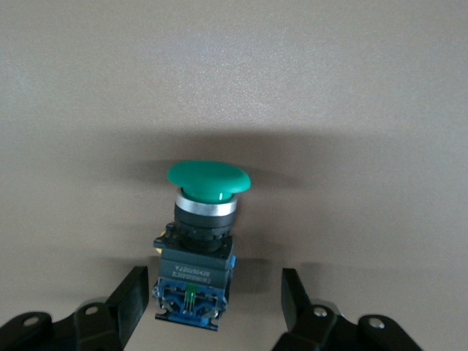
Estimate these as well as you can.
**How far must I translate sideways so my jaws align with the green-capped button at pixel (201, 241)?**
That's 6 mm to the left.

